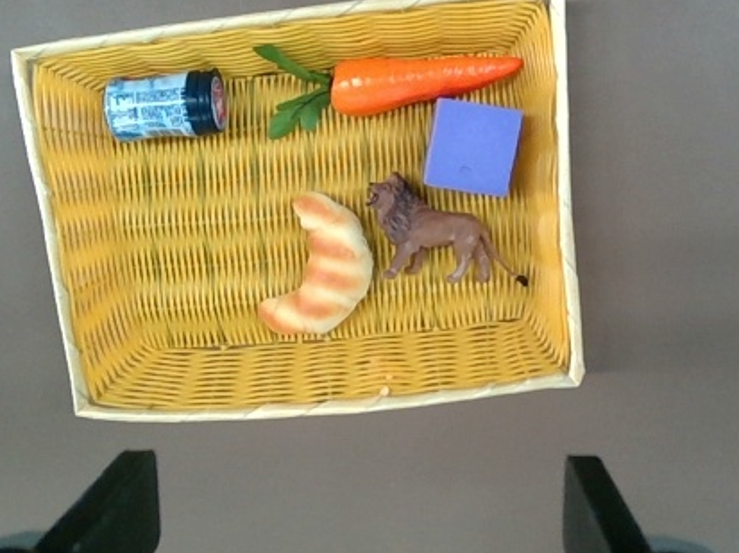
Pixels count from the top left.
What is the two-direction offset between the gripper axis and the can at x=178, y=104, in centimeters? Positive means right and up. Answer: (-15.5, 10.3)
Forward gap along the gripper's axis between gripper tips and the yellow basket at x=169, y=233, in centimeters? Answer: 40.3
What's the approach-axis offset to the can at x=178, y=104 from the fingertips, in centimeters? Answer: 34.7
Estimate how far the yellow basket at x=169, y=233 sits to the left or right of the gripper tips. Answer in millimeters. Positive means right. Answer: -185
